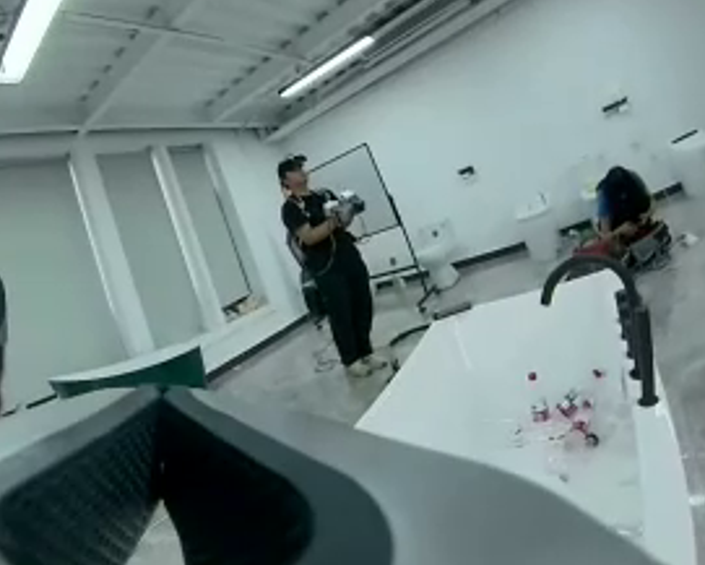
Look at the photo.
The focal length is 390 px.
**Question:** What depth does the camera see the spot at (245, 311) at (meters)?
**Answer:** I'd say 4.865 m.

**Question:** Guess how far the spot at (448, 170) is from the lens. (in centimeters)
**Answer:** The spot at (448, 170) sits about 515.6 cm away.

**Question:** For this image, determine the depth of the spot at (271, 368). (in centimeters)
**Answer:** Estimated at 405.0 cm.

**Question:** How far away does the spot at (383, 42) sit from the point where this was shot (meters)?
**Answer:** Approximately 4.244 m.

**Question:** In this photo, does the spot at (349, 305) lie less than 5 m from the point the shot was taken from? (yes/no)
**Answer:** yes

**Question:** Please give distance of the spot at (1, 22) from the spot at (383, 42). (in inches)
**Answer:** My estimate is 157.5 in.

